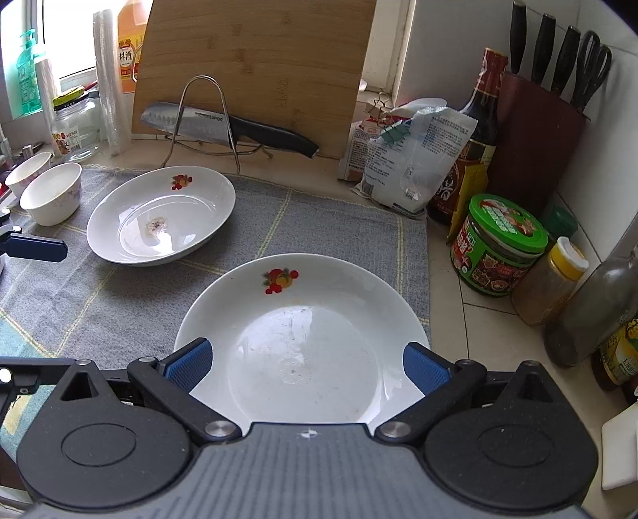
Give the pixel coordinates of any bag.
(415, 160)
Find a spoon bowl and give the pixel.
Not in view.
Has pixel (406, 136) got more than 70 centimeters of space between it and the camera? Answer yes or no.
No.
